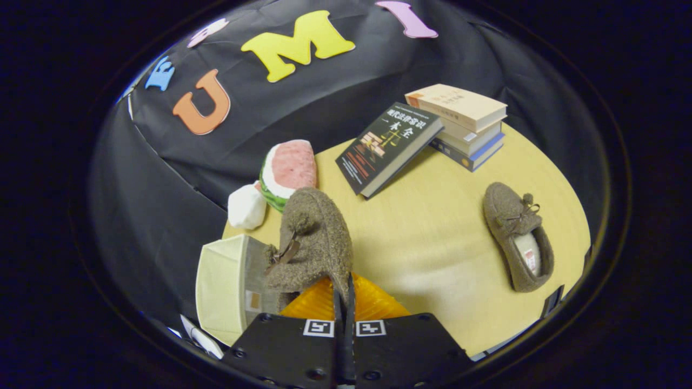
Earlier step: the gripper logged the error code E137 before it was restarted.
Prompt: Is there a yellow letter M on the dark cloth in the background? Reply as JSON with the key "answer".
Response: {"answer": "yes"}

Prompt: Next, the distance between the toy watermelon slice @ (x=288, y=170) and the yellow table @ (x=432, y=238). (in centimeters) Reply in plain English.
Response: It comes to 36.9 centimetres.

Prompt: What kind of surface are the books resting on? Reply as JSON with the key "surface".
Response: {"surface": "light wooden table"}

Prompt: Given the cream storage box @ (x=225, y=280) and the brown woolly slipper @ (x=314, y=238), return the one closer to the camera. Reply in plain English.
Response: Closer: the brown woolly slipper

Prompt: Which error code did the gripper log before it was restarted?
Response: The gripper logged error code E137.

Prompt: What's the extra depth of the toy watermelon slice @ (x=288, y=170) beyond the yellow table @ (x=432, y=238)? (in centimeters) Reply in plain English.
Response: It's 12.8 centimetres deeper.

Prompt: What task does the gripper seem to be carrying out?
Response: Picking up and moving a shoe

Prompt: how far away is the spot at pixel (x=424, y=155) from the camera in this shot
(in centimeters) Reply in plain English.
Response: About 43.5 centimetres.

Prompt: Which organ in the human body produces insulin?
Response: The pancreas

